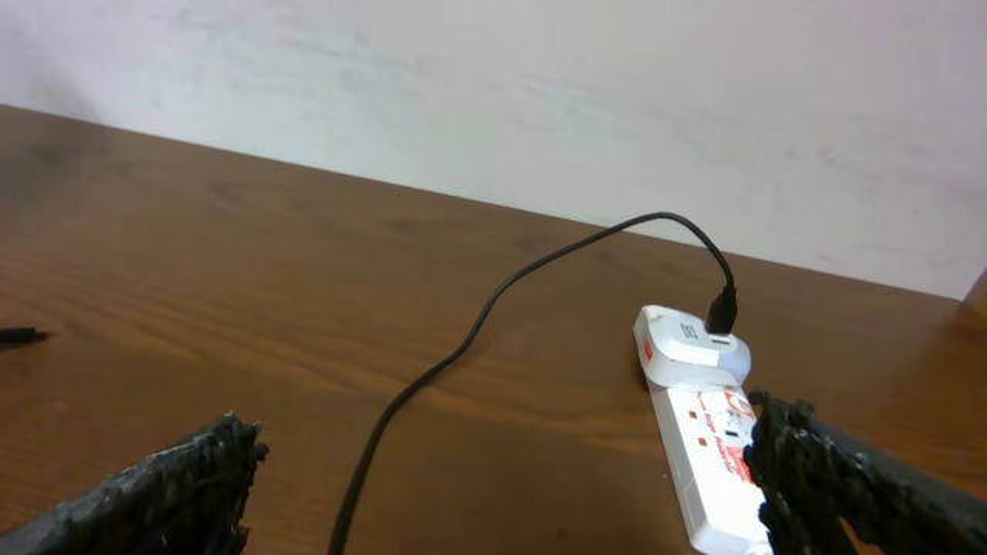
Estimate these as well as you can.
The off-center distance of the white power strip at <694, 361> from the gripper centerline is 0.133 m to the right.
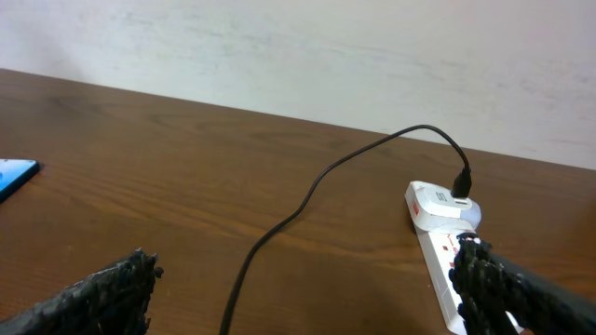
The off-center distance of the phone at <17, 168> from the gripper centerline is 0.338 m to the left.
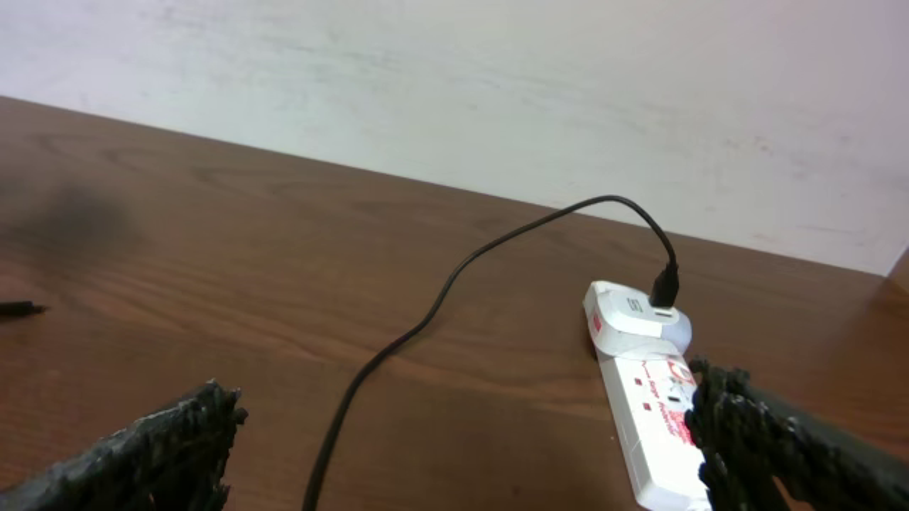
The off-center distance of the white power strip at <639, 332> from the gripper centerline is 0.133 m to the right.
